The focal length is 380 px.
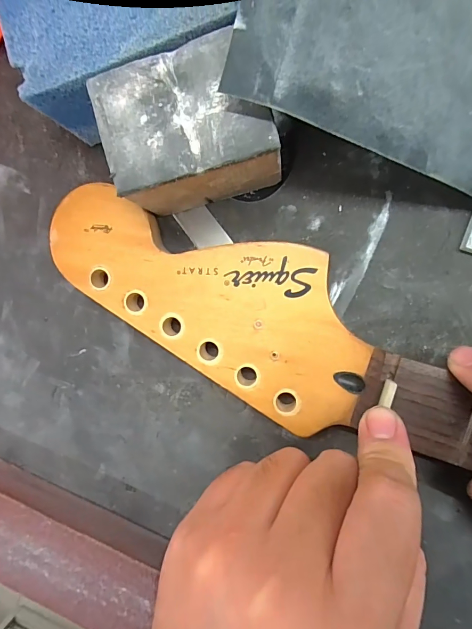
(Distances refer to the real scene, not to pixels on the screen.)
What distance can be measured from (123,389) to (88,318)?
0.155 ft

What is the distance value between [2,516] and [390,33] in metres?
0.299

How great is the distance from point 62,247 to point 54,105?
70 mm

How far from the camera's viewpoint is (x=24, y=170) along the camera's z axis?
226mm

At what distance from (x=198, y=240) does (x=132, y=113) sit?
0.073 metres

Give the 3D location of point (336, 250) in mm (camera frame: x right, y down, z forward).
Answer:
(53, -34, 200)

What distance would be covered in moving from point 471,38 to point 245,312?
15.1 centimetres

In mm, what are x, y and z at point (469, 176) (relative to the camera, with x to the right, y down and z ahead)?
(106, -62, 170)

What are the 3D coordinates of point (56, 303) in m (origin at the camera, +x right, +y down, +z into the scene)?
(-0.108, -0.007, 0.226)

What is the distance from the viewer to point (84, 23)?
6.15 inches

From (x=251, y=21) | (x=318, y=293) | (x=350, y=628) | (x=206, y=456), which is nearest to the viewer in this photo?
(x=350, y=628)

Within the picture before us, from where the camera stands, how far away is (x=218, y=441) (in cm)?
21.5

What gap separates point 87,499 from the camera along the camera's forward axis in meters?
0.229

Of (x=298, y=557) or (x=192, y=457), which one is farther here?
(x=192, y=457)

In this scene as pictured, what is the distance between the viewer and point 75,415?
0.748 ft

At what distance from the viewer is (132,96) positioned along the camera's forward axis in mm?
156

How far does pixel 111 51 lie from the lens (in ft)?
0.512

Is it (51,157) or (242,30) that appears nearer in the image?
(242,30)

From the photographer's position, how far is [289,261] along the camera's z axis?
0.188 m

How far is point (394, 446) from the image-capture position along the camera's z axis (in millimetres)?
150

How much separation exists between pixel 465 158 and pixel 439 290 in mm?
62

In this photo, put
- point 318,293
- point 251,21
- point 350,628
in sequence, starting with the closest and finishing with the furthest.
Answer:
point 350,628, point 251,21, point 318,293
